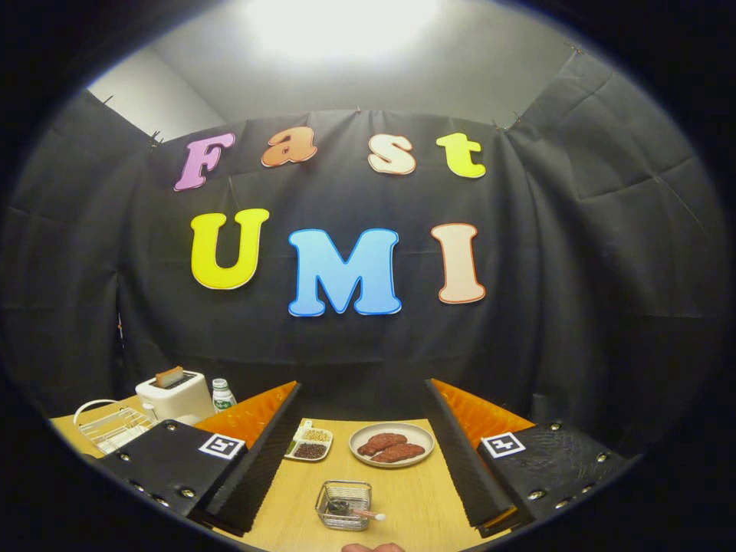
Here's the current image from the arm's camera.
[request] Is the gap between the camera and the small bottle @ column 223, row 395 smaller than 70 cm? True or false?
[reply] true
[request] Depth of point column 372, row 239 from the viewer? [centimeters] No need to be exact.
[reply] approx. 80 cm
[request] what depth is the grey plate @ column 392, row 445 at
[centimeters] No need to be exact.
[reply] approx. 47 cm
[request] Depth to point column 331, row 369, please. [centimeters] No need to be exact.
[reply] approx. 73 cm
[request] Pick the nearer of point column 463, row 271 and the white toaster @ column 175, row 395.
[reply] the white toaster @ column 175, row 395
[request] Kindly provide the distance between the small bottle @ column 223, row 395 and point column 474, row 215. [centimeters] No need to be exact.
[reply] approx. 99 cm
